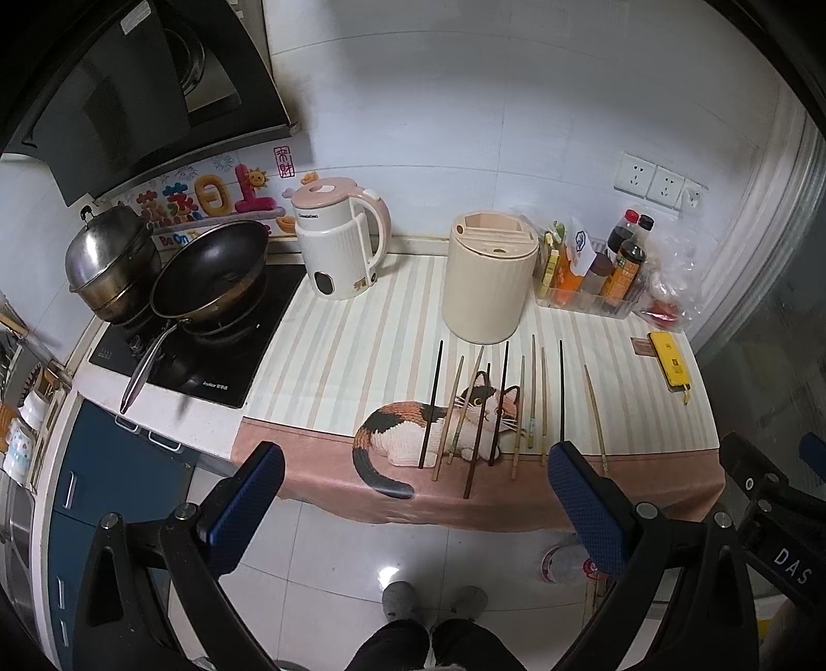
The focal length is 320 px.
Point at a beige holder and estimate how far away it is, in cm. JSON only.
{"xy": [491, 248], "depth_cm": 44.0}
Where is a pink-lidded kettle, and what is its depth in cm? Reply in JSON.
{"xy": [331, 220], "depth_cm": 51.4}
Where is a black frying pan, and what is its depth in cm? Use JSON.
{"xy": [205, 285], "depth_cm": 62.5}
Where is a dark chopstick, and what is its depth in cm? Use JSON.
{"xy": [440, 341], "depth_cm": 58.7}
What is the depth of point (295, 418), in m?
0.498
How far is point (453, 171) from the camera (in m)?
0.567
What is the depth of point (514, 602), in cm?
83.8
